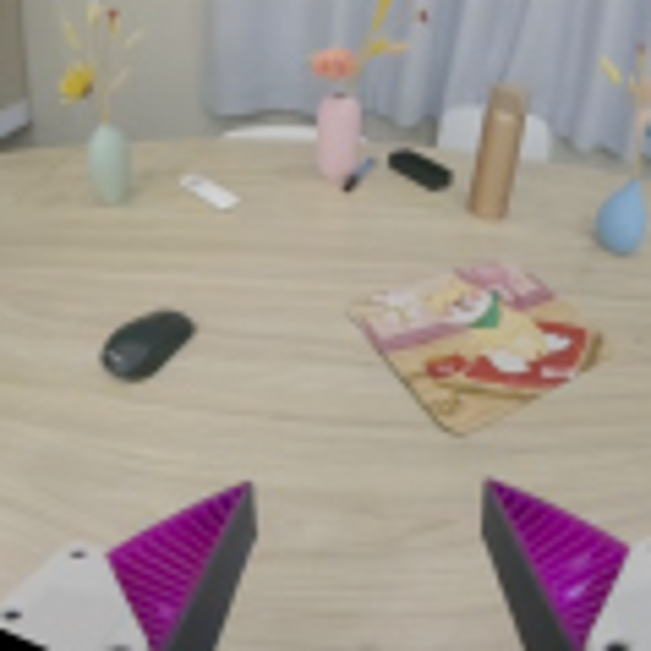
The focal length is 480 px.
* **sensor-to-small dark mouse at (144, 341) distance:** 44.4 cm.
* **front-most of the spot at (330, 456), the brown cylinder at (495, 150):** The spot at (330, 456).
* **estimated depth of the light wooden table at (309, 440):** 40.6 cm.
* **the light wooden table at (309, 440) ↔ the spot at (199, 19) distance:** 123.4 cm.
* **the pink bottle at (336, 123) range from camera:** 71.7 cm.
